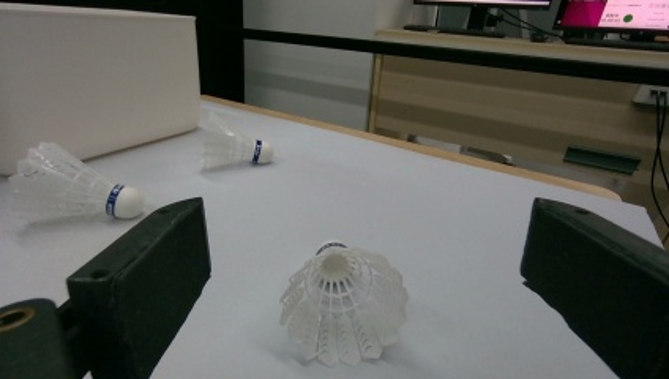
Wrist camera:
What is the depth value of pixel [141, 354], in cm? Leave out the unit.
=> 6.4
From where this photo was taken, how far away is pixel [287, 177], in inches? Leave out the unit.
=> 14.5
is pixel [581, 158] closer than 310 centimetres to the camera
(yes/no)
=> Yes
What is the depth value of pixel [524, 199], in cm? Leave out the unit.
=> 35.5
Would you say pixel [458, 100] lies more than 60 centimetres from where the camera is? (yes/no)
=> Yes
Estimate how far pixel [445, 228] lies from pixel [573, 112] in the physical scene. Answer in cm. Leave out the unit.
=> 121.5
